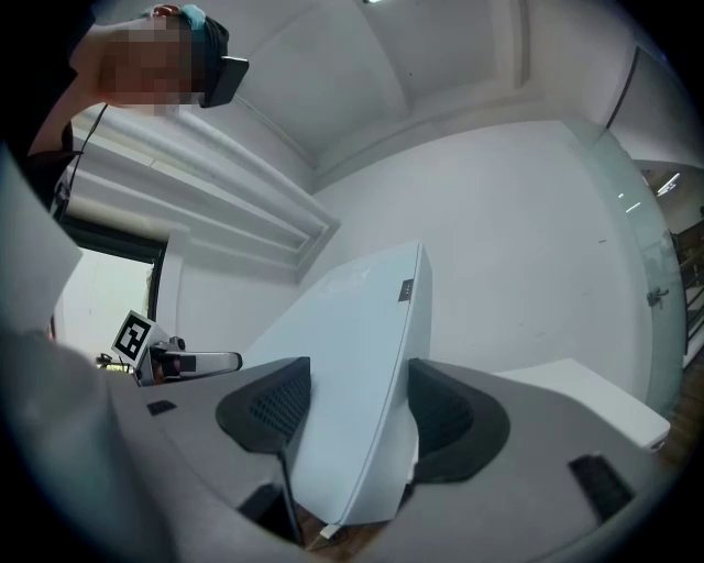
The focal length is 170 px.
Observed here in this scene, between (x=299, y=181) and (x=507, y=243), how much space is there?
6.445 feet

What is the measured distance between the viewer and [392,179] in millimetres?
1168

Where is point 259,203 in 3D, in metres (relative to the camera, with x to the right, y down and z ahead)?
(-0.632, -0.497, 0.970)

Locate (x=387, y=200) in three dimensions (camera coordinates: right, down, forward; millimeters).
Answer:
(251, -577, 1154)

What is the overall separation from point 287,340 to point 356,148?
2113 mm

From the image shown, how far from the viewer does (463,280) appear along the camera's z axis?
0.831 m

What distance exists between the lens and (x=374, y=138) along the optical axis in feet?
4.988

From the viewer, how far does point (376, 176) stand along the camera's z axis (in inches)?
49.04

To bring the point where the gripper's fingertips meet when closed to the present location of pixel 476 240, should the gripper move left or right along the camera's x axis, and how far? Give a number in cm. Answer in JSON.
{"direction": "right", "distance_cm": 71.6}

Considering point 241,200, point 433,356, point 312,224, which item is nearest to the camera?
point 433,356

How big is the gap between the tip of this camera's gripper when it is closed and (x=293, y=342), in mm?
63

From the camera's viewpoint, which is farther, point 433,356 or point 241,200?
point 241,200

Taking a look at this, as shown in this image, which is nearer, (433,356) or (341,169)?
(433,356)

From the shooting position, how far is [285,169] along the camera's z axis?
1.520m

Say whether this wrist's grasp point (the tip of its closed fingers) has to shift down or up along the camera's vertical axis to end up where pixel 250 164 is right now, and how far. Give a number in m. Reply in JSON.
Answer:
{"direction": "up", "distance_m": 0.641}

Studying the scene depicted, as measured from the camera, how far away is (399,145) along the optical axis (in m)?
1.395

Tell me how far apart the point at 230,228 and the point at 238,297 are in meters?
0.497

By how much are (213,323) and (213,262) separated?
39.0 centimetres

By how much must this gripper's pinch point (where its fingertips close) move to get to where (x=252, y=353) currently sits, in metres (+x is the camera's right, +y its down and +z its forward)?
(-0.106, 0.031, 0.053)

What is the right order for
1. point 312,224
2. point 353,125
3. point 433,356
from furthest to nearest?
point 353,125 → point 312,224 → point 433,356

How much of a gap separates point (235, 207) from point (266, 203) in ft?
0.782

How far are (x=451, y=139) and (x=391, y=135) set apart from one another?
0.743m

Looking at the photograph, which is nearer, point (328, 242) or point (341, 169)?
point (328, 242)

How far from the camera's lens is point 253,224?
3.847 ft

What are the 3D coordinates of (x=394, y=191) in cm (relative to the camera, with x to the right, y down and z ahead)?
(30.1, -64.4, 113.8)

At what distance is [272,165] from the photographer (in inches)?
54.26

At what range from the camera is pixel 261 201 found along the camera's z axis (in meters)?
0.961
